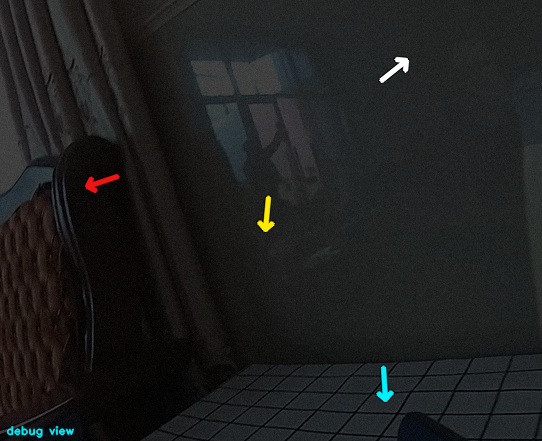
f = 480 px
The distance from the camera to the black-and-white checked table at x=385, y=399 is 19 inches.
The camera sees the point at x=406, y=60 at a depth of 21 inches.
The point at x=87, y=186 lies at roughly 27 inches from the camera.
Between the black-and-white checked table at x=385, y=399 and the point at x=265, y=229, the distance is 12 inches.
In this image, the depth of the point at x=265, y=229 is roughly 27 inches.
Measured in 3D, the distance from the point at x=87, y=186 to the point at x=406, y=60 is 18 inches.
